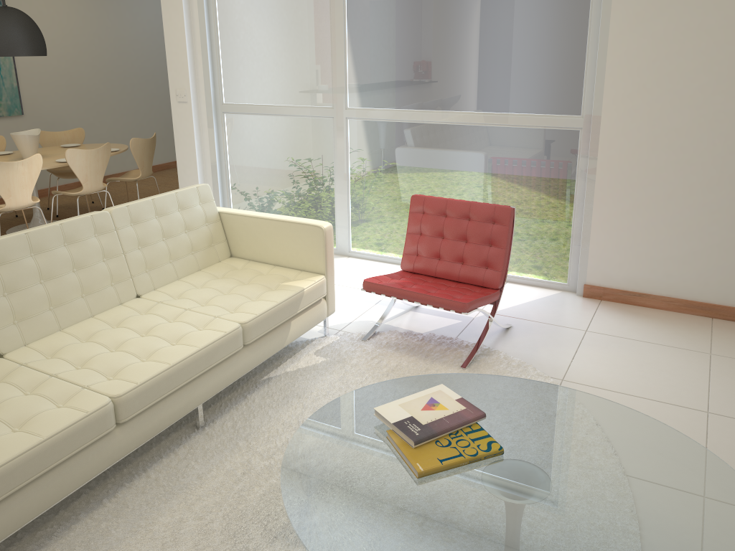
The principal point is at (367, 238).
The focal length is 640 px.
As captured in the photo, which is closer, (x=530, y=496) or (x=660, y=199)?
(x=530, y=496)

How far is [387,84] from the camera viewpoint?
495 cm

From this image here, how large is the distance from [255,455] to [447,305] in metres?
1.31

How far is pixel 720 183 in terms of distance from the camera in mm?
3977

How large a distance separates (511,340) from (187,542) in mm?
2263

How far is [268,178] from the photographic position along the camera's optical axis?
18.8 feet

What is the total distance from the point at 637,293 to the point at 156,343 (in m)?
3.19

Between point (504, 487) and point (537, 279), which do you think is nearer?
point (504, 487)

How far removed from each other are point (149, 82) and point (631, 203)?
288 inches

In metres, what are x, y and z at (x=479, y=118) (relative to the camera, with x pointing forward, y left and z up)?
(4.66, -0.82, 0.88)

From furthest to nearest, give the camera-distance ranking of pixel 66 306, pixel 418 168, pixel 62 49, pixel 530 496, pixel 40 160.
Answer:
pixel 62 49 > pixel 40 160 > pixel 418 168 > pixel 66 306 > pixel 530 496

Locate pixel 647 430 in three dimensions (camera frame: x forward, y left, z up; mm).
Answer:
(2286, -1008, -691)

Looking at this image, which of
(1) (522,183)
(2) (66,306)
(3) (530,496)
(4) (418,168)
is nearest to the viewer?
(3) (530,496)

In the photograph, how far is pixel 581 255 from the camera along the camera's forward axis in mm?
4512

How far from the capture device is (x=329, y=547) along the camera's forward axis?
1765 millimetres

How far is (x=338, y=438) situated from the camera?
226 centimetres

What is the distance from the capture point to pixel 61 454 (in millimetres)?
2279

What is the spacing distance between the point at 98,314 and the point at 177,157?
3017 millimetres

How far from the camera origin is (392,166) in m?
5.12

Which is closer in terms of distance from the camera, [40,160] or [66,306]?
[66,306]

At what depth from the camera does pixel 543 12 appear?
4274 mm

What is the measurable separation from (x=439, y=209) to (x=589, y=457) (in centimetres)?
213

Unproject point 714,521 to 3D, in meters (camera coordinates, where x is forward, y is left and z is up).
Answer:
(1.85, -1.01, -0.82)
